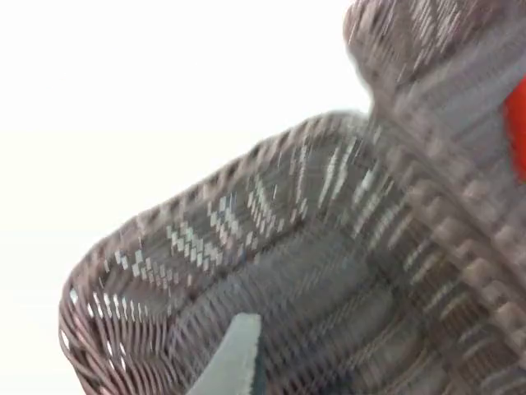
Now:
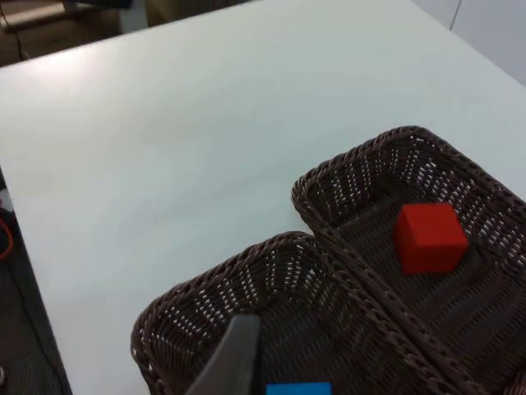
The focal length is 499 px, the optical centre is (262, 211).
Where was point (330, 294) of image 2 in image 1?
[399, 216]
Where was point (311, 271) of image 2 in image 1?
[366, 178]
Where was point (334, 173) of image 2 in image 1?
out of view
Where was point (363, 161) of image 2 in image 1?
out of view
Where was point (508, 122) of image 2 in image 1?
out of view
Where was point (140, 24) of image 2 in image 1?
out of view
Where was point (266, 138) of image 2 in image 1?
out of view
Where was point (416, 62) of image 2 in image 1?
out of view
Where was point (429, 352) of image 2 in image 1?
out of view
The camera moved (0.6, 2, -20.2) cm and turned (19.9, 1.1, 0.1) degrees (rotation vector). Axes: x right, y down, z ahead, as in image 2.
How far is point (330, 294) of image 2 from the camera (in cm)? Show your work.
In image 1: (399, 216)
Lens distortion: small
With the camera's turn undone = (399, 216) rotated by (-19.9, -1.1, -0.1) degrees = (398, 397)
Disparity in y = 397 - 294 = 103 px
Pixels from centre = 397 - 211 = 186 px
Depth = (focal length * move down - pixels from centre * move ahead) / disparity = (499 * 2 - 186 * (-20.2)) / 103 = (998 - (-3757.2)) / 103 = 4755.2 / 103 = 46.2 cm
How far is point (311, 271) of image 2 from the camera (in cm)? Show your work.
In image 1: (366, 178)
Lens distortion: small
With the camera's turn undone = (366, 178) rotated by (-19.9, -1.1, -0.1) degrees = (360, 355)
Disparity in y = 355 - 271 = 84 px
Pixels from centre = 355 - 211 = 144 px
Depth = (focal length * move down - pixels from centre * move ahead) / disparity = (499 * 2 - 144 * (-20.2)) / 84 = (998 - (-2908.8)) / 84 = 3906.8 / 84 = 46.5 cm
